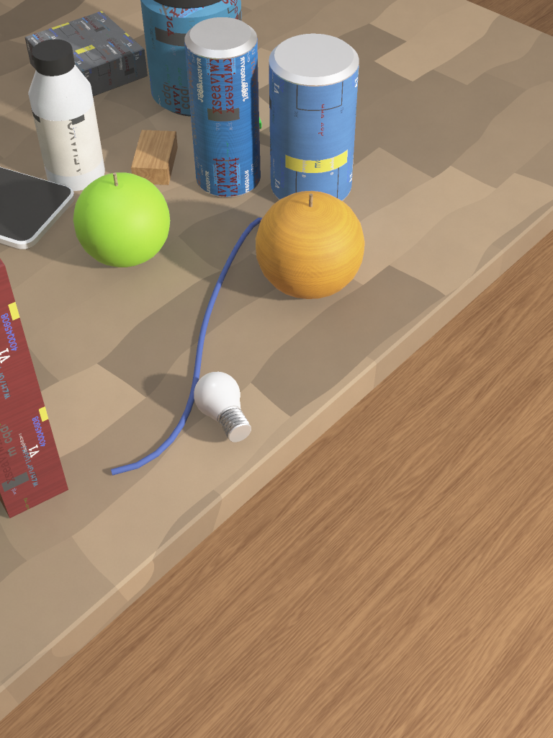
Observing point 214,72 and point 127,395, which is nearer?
point 127,395

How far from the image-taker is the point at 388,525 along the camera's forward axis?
1.430 metres

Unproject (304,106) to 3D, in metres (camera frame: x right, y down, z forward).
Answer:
(0.020, -0.190, 0.735)

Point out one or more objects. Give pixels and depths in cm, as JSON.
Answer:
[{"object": "can", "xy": [224, 105], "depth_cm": 75.3}]

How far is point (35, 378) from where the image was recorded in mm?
554

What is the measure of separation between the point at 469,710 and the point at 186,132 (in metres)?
0.793

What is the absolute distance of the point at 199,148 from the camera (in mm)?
792

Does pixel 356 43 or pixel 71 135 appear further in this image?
pixel 356 43

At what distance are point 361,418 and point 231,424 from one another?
3.048 feet

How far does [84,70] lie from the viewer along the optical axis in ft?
2.942

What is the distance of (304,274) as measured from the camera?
70.1 centimetres

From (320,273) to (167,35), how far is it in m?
0.277

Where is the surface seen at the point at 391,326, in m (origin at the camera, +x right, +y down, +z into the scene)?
(0.082, -0.031, 0.728)

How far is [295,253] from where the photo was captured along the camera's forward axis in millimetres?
695

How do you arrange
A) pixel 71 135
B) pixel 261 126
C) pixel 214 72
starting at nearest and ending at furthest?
pixel 214 72
pixel 71 135
pixel 261 126

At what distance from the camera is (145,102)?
91.3 centimetres

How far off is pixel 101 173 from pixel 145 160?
1.56 inches

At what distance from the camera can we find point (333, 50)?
2.438 feet
